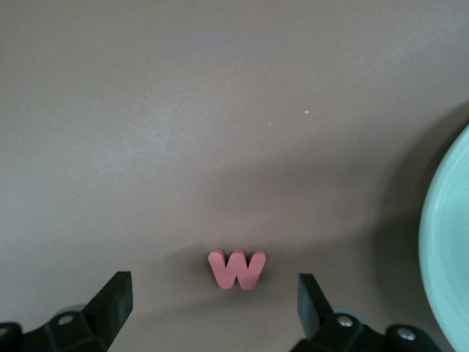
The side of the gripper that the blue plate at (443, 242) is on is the right.
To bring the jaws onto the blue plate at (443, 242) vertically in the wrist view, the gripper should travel 2 cm up.
